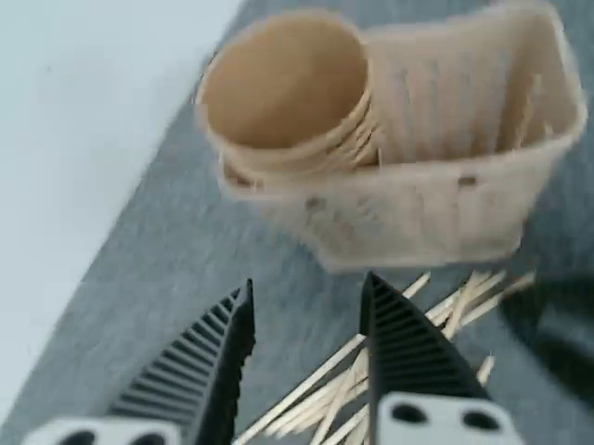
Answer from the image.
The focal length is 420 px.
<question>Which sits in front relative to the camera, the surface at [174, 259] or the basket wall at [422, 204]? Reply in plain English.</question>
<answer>The basket wall at [422, 204].</answer>
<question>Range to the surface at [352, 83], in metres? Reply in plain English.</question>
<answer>0.196m, roughly.</answer>
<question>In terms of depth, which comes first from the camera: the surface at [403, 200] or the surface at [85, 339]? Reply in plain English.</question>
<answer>The surface at [403, 200] is closer to the camera.</answer>
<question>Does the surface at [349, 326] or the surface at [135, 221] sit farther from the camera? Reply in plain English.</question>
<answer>The more distant is the surface at [135, 221].</answer>
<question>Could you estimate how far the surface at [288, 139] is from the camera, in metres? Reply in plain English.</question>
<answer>Its depth is about 0.236m.</answer>
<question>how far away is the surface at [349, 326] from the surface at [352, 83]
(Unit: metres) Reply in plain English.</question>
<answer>About 0.183m.</answer>
